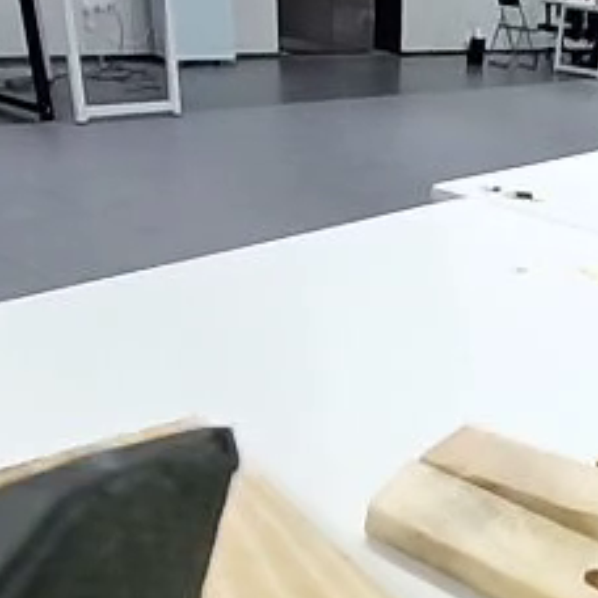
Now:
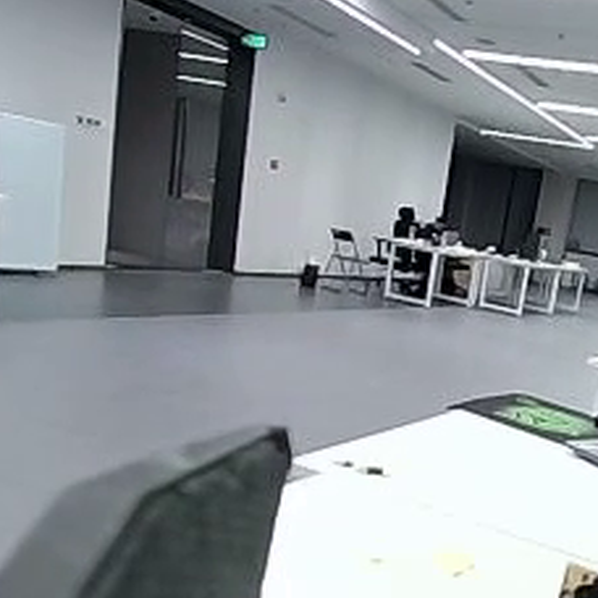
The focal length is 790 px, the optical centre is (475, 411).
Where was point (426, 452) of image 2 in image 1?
[584, 183]
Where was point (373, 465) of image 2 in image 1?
[522, 190]
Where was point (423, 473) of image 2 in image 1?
[578, 199]
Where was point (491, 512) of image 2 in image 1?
out of view
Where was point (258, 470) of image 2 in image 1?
on the gripper
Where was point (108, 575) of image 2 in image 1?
on the gripper
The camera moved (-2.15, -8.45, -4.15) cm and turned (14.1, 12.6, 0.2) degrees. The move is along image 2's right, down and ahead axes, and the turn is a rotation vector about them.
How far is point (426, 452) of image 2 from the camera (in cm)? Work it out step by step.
In image 1: (584, 183)
Lens distortion: small
Corrected for the turn = (584, 183) rotated by (-14.1, -12.6, -0.2) degrees = (407, 385)
Shift in y = 385 - 452 = -67 px
Pixels from centre = 385 - 411 = -26 px
Depth = (focal length * move down - pixels from centre * move ahead) / shift = (790 * (-8.45) - (-26) * (-4.15)) / (-67) = (-6675.5 - 107.9) / (-67) = -6783.4 / (-67) = 101.2 cm
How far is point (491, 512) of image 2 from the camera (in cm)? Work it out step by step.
In image 1: out of view, so can't triangulate
Estimated depth ~ 84.9 cm
